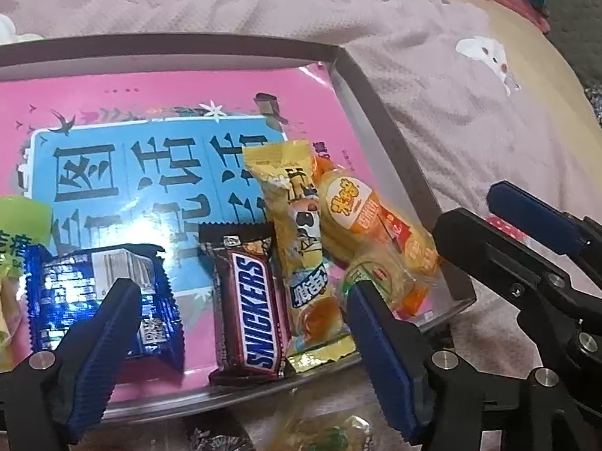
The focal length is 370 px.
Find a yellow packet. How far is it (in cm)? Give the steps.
Location: (280, 166)
Edges: (275, 143), (321, 344)
Apparent size = √((321 - 275)² + (344 - 143)²) = 206 px
Actual size ≈ 10.4 cm
Distance = focal length · actual size / apparent size = 370 · 10.4 / 206 = 18.7 cm
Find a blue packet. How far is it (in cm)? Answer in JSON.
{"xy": [66, 287], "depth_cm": 14.2}
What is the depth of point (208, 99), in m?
0.255
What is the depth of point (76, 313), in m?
0.138
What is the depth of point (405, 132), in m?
0.290
